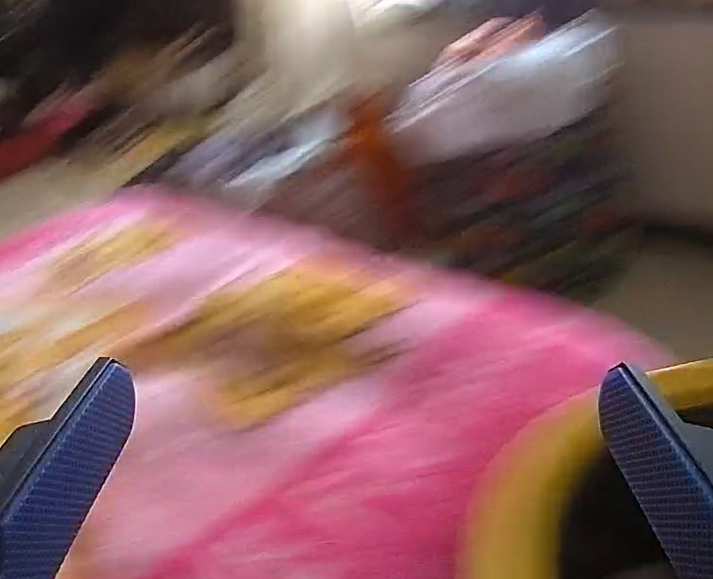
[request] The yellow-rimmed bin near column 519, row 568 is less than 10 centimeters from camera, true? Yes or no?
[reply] no
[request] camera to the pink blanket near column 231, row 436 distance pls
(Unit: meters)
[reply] I'd estimate 0.382 meters.
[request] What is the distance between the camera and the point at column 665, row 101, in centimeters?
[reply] 127.9 centimeters, roughly.
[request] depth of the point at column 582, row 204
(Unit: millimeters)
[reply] About 1236 millimeters from the camera.
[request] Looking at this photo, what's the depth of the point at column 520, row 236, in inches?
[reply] The point at column 520, row 236 sits about 50.4 inches away.
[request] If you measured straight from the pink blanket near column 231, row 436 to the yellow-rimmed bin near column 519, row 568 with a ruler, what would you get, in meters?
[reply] It comes to 0.220 meters.
